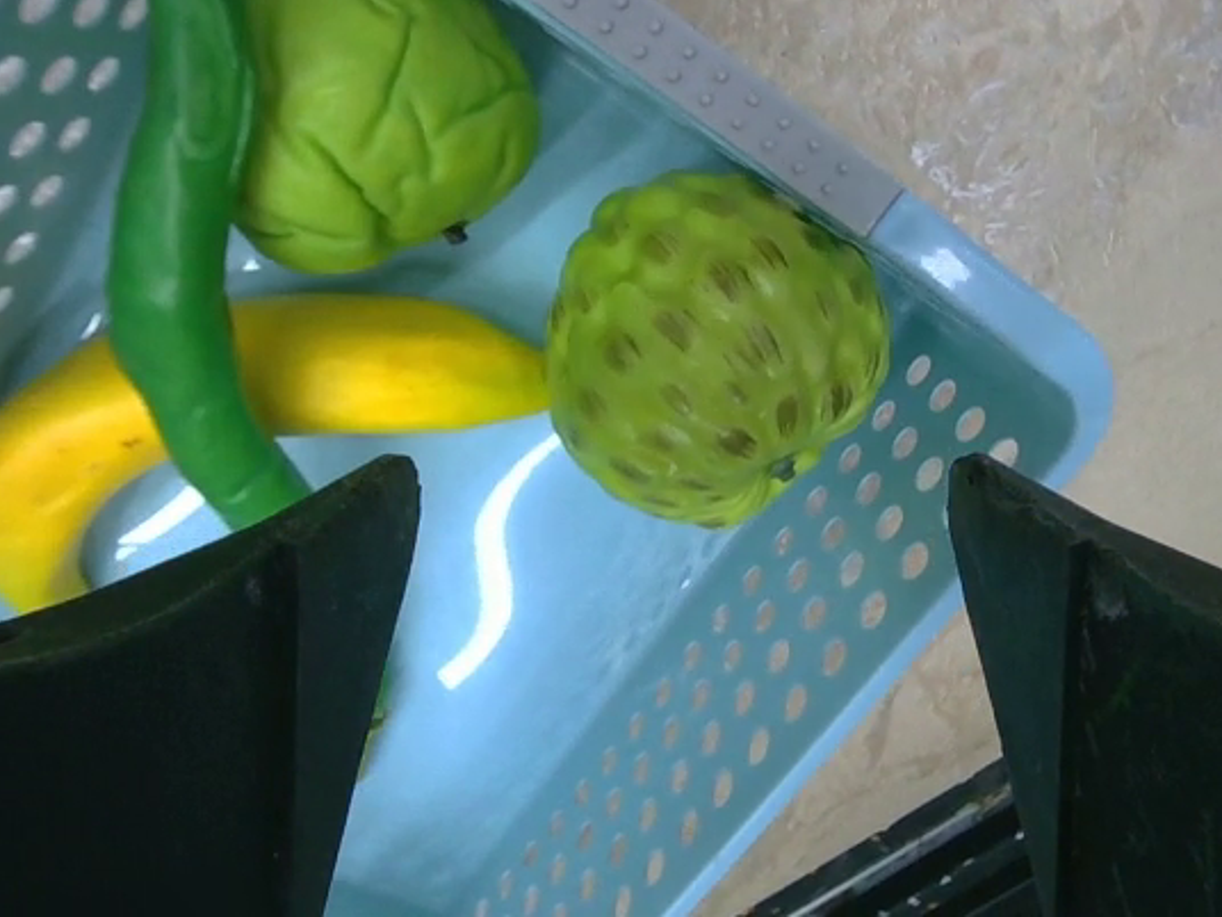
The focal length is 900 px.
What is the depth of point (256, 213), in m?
0.161
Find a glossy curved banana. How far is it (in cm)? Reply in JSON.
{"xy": [333, 363], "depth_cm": 20.1}
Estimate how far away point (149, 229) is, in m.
0.144
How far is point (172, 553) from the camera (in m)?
0.246
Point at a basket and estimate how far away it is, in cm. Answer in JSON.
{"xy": [625, 683], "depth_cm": 27.2}
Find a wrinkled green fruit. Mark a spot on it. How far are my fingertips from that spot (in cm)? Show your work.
Where the fingertips would meet: at (683, 477), depth ≈ 15.0 cm
Wrinkled green fruit: at (717, 329), depth ≈ 16.2 cm
Ahead = object depth - fingertip depth = 16.2 - 15.0 = 1.2 cm
Right of the fingertips ≈ 0.6 cm
Down from the fingertips ≈ -2.5 cm
Total distance = √(ahead² + right² + down²) = √(1.2² + 0.6² + (-2.5)²) = 2.8 cm
